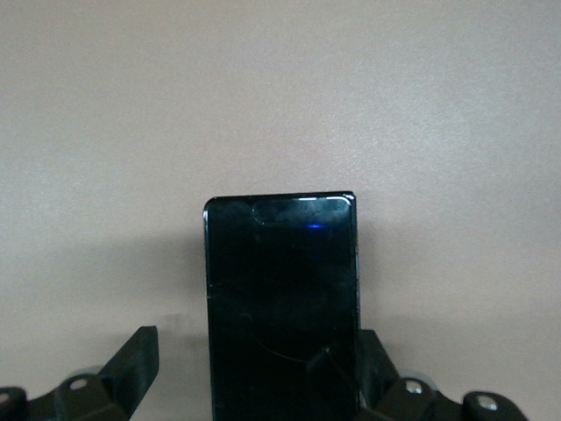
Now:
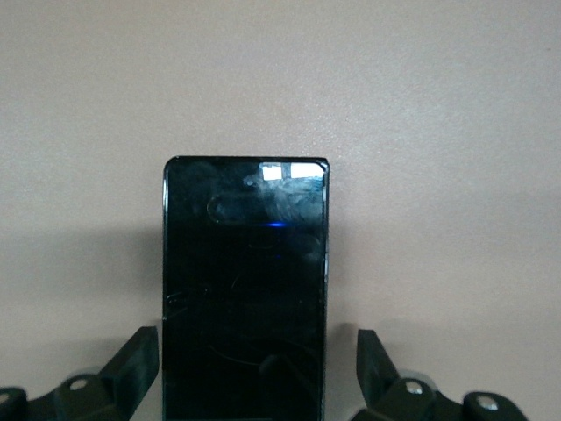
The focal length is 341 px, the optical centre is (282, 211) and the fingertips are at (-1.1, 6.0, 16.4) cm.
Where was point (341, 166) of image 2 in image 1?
[368, 195]
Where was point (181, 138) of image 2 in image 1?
[218, 178]
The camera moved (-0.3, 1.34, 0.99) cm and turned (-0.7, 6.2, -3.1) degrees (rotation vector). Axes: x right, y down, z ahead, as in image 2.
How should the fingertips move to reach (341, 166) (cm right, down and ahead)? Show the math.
In image 1: (368, 195)
Lens distortion: small
With the camera's turn undone = (368, 195) rotated by (0.7, -6.2, 3.1) degrees = (331, 195)
Parallax in y = 195 − 166 = 29 px
Pixels from centre = 195 − 211 = -16 px
Depth = (focal length × move down − pixels from centre × move ahead) / parallax = (341 × 1.34 − (-16) × 0.99) / 29 = (456.94 − (-15.84)) / 29 = 472.78 / 29 = 16.3 cm
Right of the camera = (x − centre x) × depth / focal length = (341 − 282) × 16.3 / 341 = 2.8 cm
Down from the camera = (y − centre y) × depth / focal length = (166 − 211) × 16.3 / 341 = -2.2 cm
Offset = (right, down, depth) − fingertips = (2.8, -2.2, 16.3) − (-1.1, 6.0, 16.4) = (3.9, -8.2, -0.1) cm
Is that point where the fingertips would close? no
